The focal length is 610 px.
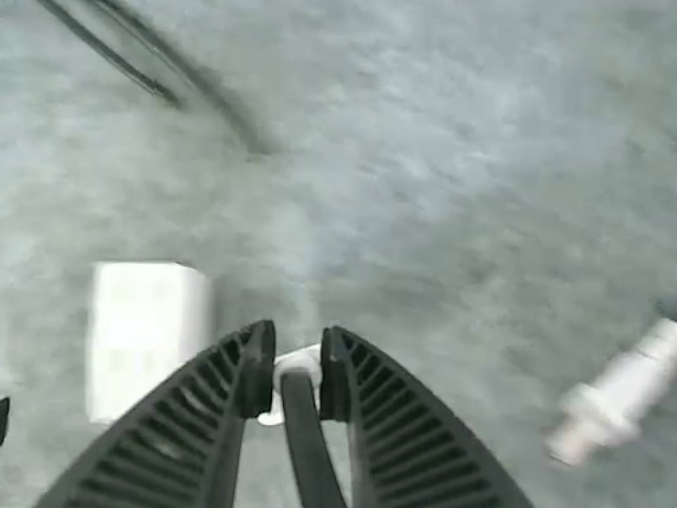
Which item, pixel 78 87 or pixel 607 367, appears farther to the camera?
pixel 78 87

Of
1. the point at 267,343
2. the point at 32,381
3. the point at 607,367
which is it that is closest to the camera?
the point at 267,343

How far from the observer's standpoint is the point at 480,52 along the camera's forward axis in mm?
203

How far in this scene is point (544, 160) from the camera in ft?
0.638

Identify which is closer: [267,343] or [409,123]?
[267,343]

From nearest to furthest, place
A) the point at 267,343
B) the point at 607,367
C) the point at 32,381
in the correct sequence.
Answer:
the point at 267,343 → the point at 607,367 → the point at 32,381

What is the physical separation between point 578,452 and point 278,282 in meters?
0.103

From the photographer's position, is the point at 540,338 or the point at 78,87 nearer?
the point at 540,338

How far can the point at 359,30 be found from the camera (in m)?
0.210

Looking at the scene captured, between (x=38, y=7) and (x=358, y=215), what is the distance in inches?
5.92

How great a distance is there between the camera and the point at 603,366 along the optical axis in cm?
18.4

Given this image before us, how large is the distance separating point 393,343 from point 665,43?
5.04 inches

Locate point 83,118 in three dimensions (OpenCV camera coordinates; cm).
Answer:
(-9.3, -5.0, 22.0)

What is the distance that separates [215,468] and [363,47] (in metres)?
0.160

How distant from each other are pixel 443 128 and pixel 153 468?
14.7 centimetres

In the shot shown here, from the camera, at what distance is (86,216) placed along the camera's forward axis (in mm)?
214

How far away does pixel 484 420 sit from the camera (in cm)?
18.6

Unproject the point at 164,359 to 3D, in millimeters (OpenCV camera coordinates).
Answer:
(-54, 33, 190)

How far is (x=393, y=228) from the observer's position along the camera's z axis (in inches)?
7.79

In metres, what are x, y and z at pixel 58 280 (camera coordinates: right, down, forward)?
(-0.098, 0.009, 0.212)

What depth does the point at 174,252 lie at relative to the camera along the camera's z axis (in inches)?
8.16

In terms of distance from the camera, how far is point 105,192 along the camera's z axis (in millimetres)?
214

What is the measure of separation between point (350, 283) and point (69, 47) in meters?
0.140
